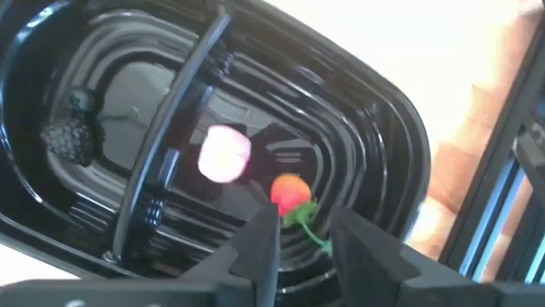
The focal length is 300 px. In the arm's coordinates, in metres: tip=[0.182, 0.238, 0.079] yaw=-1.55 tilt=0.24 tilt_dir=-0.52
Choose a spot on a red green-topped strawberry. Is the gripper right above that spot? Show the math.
Red green-topped strawberry: pixel (290, 193)
Where the gripper would land: (279, 172)
Offset right in the picture ≈ 0.006 m
Offset up in the picture ≈ -0.011 m
Picture right, in the arm's axes = (cos(yaw), sin(yaw)) = (cos(-1.55), sin(-1.55)) = (0.021, -1.000)
Picture up, in the arm's axes = (-sin(yaw), cos(yaw)) = (1.000, 0.021)
Move = offset right * picture right + offset up * picture up = 0.006 * (0.021, -1.000) + (-0.011) * (1.000, 0.021) = (-0.011, -0.006) m
Target = tip + move = (0.182, 0.238) + (-0.011, -0.006) = (0.171, 0.232) m
Length of the move = sqrt((-0.011)^2 + (-0.006)^2) = 0.013 m
Lined up (within 0.02 m)? 0.013 < 0.02, so yes
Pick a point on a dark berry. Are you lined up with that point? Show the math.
Dark berry: pixel (70, 136)
Where the gripper would land: (279, 172)
Offset right in the picture ≈ -0.116 m
Offset up in the picture ≈ 0.024 m
Picture right, in the arm's axes = (cos(yaw), sin(yaw)) = (cos(-1.55), sin(-1.55)) = (0.021, -1.000)
Picture up, in the arm's axes = (-sin(yaw), cos(yaw)) = (1.000, 0.021)
Move = offset right * picture right + offset up * picture up = -0.116 * (0.021, -1.000) + 0.024 * (1.000, 0.021) = (0.022, 0.117) m
Target = tip + move = (0.182, 0.238) + (0.022, 0.117) = (0.204, 0.355) m
Length of the move = sqrt(0.022^2 + 0.117^2) = 0.119 m
Lined up (within 0.02 m)? 0.119 >= 0.02, so no
